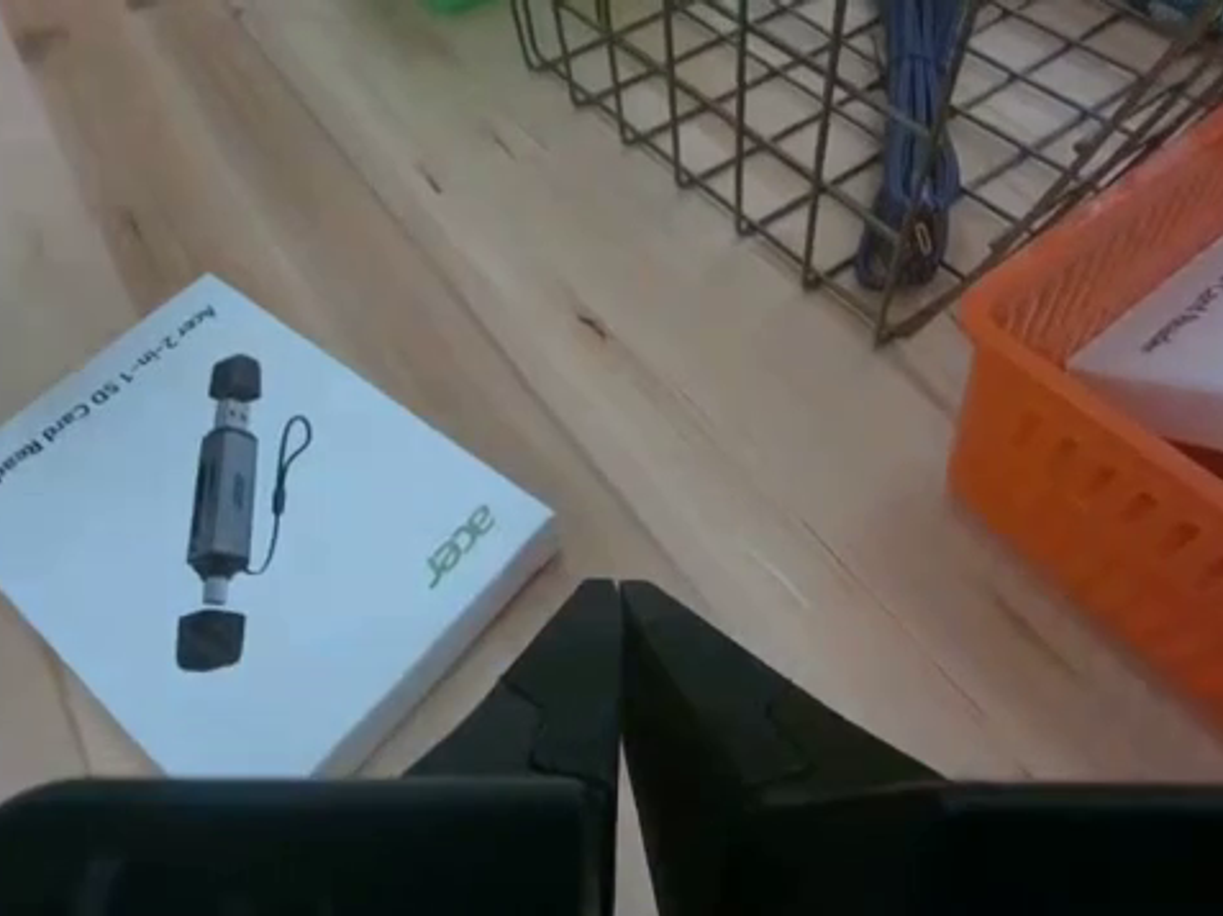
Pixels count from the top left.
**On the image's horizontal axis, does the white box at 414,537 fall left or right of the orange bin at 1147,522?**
left

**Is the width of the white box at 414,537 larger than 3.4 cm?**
yes

